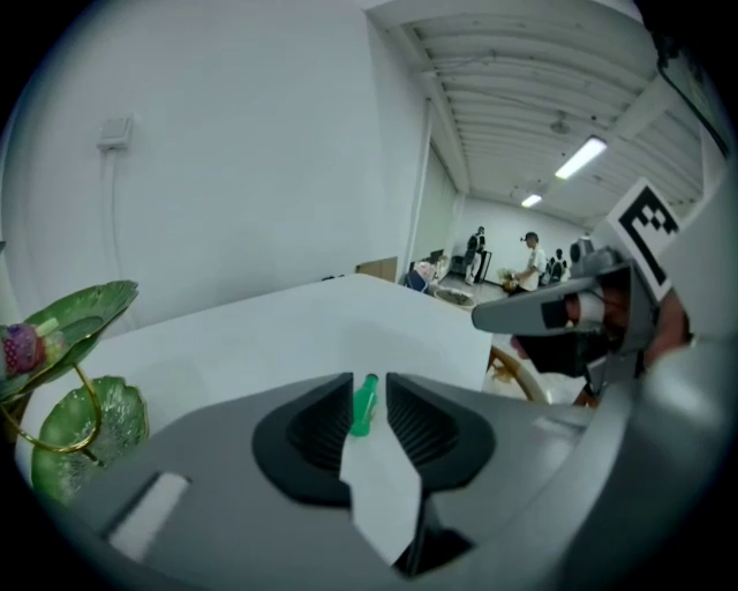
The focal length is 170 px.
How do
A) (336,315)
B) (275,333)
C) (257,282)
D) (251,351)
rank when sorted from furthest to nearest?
(257,282), (336,315), (275,333), (251,351)

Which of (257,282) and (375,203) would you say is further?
(375,203)

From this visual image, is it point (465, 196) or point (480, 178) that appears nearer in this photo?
point (480, 178)

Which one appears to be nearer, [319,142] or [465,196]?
[319,142]

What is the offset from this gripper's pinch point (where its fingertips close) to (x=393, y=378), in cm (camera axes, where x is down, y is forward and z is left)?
(0.4, -0.7, -0.7)

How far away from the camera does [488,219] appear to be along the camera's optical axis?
4.370 meters

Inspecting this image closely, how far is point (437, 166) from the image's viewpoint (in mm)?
2430

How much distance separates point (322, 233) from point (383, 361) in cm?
66.5

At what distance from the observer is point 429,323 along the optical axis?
17.89 inches

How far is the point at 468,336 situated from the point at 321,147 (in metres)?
0.885

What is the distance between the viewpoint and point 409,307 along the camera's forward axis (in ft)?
1.759

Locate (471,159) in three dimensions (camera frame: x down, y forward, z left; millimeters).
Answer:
(-2533, 2680, -1975)

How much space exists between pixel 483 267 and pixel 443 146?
3.744 metres

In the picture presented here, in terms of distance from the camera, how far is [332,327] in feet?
1.286

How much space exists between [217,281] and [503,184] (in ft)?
17.419

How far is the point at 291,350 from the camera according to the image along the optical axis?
302 millimetres

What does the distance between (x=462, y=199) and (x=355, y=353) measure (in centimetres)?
543.6

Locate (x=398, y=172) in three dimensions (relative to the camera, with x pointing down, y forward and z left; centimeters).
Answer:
(-89.5, 119.1, -21.4)

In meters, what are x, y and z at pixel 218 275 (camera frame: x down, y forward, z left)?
(-0.042, 0.452, 0.487)

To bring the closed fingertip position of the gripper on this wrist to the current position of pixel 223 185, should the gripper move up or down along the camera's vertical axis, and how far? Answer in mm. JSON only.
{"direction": "up", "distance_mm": 362}

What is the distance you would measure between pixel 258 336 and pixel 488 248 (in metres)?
5.746

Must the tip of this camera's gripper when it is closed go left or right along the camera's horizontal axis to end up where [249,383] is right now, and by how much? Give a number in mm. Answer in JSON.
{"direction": "left", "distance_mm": 193}

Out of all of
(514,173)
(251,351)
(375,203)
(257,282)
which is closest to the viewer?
(251,351)

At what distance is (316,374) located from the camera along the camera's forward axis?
260mm

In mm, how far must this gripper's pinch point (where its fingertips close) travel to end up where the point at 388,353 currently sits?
233

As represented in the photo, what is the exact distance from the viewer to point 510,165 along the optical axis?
2.356 metres

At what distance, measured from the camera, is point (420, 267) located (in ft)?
9.917
